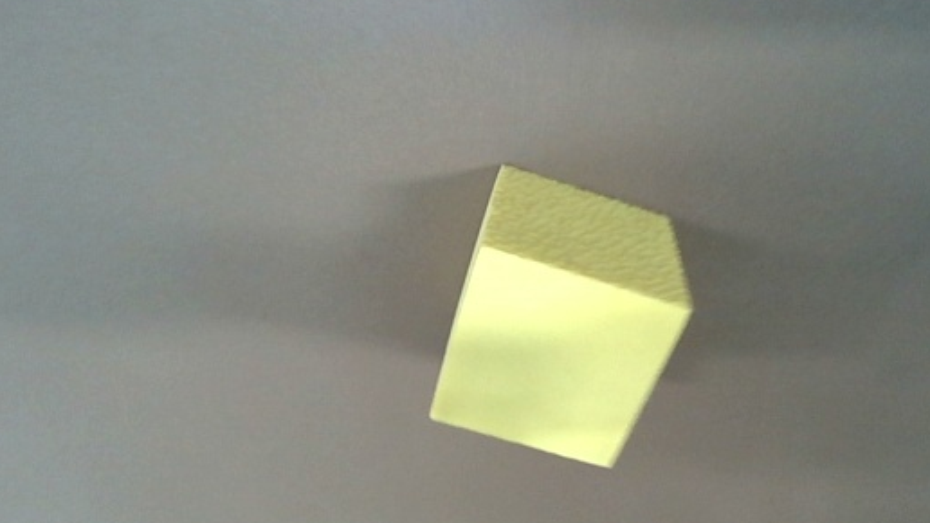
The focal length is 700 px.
The distance between the lens and the yellow block is 19.2 centimetres.
The yellow block is approximately 6.0 centimetres in width.
